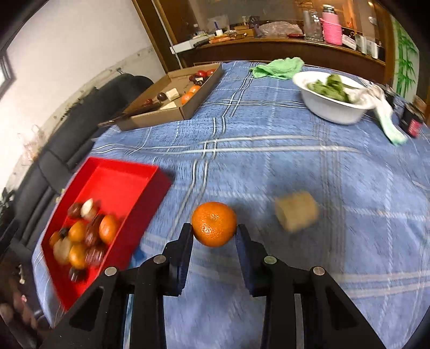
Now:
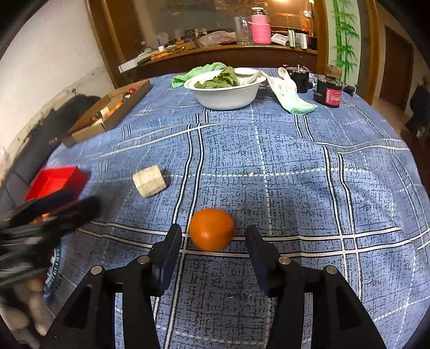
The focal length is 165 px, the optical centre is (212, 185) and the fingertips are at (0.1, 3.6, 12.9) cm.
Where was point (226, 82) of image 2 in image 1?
[336, 91]
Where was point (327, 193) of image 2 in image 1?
[422, 239]
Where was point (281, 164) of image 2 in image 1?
[399, 207]
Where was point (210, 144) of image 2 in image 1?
[347, 172]
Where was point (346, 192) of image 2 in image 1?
out of view
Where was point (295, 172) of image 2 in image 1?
[407, 217]
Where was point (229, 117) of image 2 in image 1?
[347, 137]
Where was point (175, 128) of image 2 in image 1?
[304, 140]
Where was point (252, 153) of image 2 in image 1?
[381, 190]
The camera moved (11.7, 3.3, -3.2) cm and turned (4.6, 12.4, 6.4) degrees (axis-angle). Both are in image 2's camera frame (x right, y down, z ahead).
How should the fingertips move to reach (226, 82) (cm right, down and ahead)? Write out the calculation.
In image 1: (336, 91)
Lens distortion: too large to triangulate
Depth ≈ 26.0 cm
Right of the camera ≈ 2.6 cm
Down from the camera ≈ -19.0 cm
From the fingertips = (right, down, depth) − fingertips = (2.6, -19.0, 26.0) − (0.1, 3.6, 12.9) = (2.5, -22.6, 13.1) cm
If I closed now, would that point be between the fingertips? no
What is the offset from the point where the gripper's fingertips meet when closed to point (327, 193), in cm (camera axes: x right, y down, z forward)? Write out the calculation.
In image 1: (422, 239)
Lens distortion: too large to triangulate
Depth ≈ 12.9 cm
Right of the camera ≈ 10.9 cm
Down from the camera ≈ 0.8 cm
From the fingertips = (right, down, depth) − fingertips = (10.9, 0.8, 12.9) − (0.1, 3.6, 12.9) = (10.8, -2.8, 0.0) cm
If I closed now, would that point be between the fingertips? no
